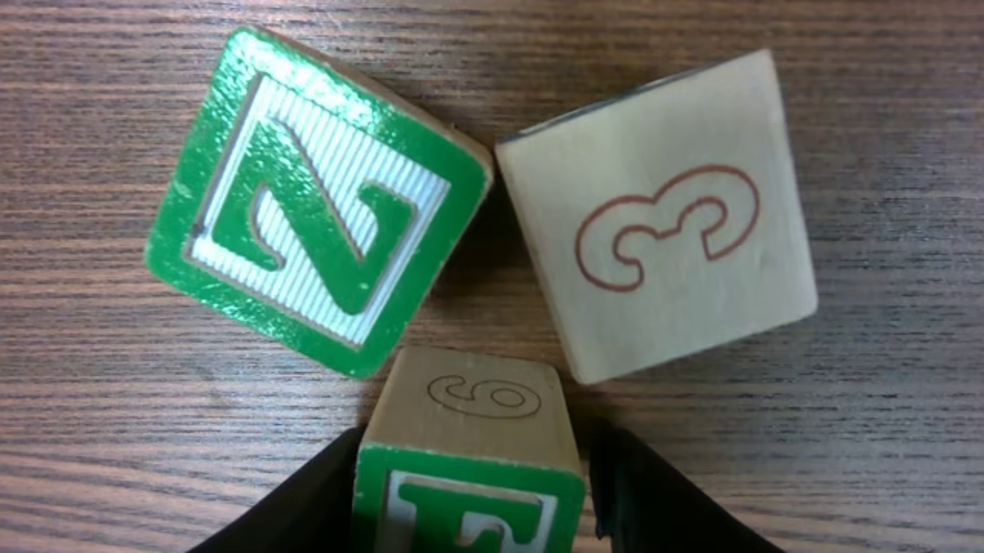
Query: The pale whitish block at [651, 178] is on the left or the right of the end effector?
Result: Right.
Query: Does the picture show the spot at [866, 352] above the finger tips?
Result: Yes.
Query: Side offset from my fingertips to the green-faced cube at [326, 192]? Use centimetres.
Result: 1.7 centimetres left.
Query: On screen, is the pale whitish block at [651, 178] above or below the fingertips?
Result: Above.
